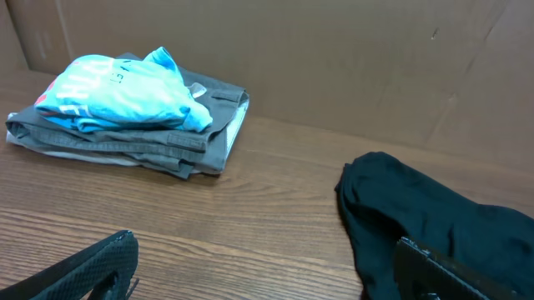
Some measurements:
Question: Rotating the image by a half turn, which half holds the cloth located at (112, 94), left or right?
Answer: right

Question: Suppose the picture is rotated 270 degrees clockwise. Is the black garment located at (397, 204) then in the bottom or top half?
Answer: top

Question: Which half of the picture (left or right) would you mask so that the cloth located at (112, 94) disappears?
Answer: left

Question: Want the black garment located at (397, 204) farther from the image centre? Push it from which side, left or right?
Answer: left

